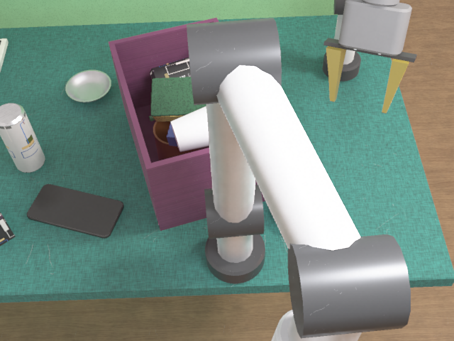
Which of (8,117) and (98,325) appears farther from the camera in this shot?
(98,325)

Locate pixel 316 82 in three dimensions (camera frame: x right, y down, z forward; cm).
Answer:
(18.4, -17.9, 118.1)

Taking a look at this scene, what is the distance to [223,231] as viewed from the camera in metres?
0.804

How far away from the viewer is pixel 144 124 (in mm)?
1120

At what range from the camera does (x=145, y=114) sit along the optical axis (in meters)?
1.137

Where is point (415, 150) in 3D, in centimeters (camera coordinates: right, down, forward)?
(34.8, -3.7, 106.6)

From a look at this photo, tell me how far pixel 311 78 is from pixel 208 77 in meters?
0.724

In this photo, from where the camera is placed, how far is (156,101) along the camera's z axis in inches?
38.54

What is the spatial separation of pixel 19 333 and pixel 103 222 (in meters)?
0.772

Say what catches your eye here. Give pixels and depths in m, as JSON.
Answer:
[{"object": "can", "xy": [20, 138], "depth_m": 0.985}, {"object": "bowl", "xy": [88, 86], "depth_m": 1.188}]

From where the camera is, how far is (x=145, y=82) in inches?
43.39

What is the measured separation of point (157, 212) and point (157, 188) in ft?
0.209

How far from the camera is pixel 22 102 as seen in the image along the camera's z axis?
117.0 centimetres

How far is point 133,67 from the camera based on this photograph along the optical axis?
3.501 feet

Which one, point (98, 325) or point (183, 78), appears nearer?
point (183, 78)

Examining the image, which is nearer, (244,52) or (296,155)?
(296,155)

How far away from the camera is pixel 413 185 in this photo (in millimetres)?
1017

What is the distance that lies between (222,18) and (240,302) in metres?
0.765
